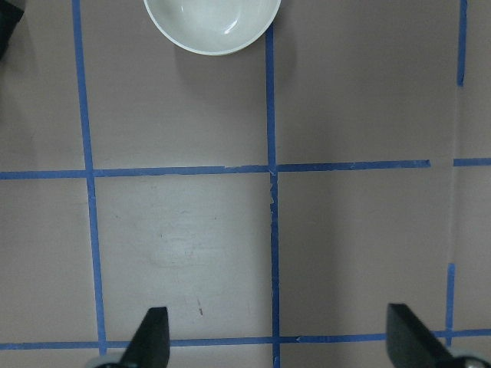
Prompt: Tell me which way, left or right, the TCP should go for the bowl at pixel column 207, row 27.
Response: left

Prompt: I'd like the distance from the camera to the bowl. [inches]
Response: 17.6

Prompt: What up/down adjustment of the end effector, in its own frame, centers it on the bowl in inches? Use signs: + is down.
Response: -8.8

